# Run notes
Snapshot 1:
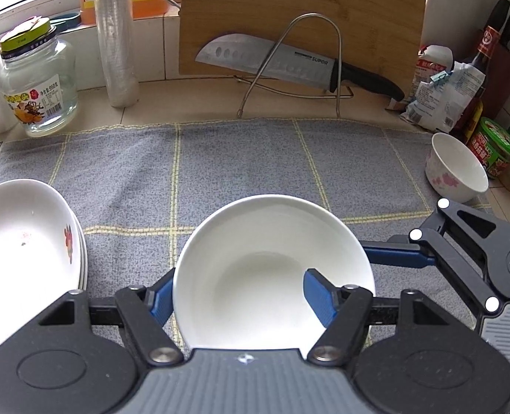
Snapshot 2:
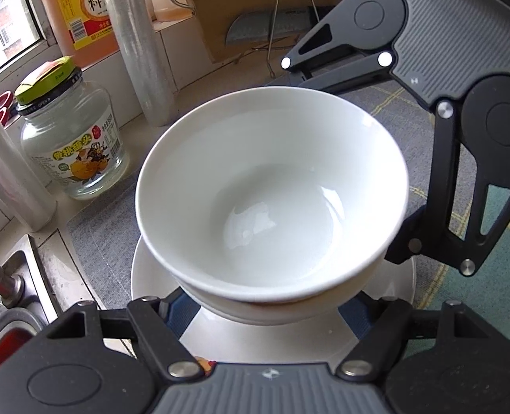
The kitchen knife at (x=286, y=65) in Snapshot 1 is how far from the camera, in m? 0.310 meters
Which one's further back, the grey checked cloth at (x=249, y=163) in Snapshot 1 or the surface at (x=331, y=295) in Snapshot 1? the grey checked cloth at (x=249, y=163) in Snapshot 1
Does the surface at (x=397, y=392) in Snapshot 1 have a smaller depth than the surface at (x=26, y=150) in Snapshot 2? yes
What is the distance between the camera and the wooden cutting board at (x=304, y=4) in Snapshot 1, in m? 0.270 meters
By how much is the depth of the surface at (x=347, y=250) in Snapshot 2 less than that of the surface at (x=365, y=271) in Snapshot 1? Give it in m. 0.023 meters
